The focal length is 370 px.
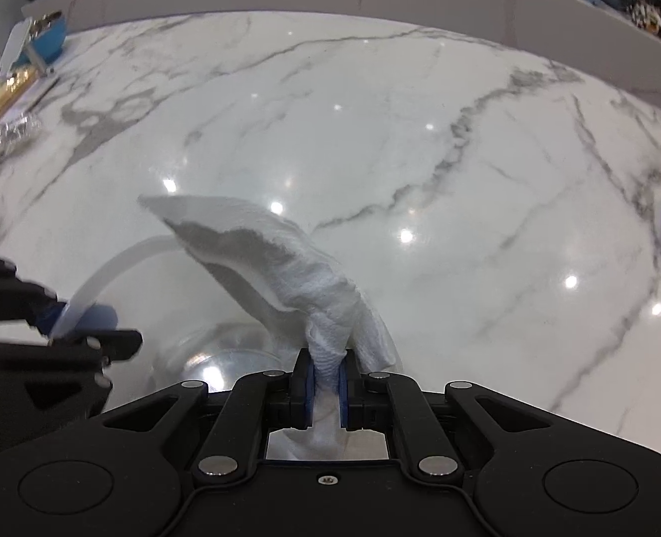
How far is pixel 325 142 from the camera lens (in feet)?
0.96

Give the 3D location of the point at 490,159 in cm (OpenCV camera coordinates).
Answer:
(13.3, -9.1, 28.3)

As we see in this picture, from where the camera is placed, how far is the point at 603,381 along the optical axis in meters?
0.19

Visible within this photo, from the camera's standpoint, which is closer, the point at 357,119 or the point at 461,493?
the point at 461,493

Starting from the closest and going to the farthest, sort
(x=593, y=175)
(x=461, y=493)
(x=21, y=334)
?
(x=461, y=493) < (x=21, y=334) < (x=593, y=175)

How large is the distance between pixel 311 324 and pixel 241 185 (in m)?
0.19

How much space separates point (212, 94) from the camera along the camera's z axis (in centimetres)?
33.3

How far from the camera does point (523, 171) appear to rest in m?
0.28

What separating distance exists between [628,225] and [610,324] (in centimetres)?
10.7

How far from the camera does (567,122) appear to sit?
0.31m

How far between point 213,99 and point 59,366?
0.30 meters

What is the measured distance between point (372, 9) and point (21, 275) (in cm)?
139.7

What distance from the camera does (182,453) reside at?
2.63 inches

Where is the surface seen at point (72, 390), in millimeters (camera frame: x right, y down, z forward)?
(-84, 40, 97)

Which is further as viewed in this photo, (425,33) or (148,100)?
(425,33)

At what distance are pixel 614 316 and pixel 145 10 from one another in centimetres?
198.7

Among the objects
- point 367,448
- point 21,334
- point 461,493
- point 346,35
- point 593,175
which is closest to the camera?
point 461,493

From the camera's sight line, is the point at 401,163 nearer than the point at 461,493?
No

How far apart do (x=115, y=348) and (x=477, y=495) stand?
163 millimetres

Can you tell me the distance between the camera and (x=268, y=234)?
11.3 cm

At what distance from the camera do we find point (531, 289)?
8.94 inches

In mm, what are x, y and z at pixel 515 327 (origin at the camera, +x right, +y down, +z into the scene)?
(117, 37, 215)

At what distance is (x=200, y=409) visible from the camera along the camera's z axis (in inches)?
3.14
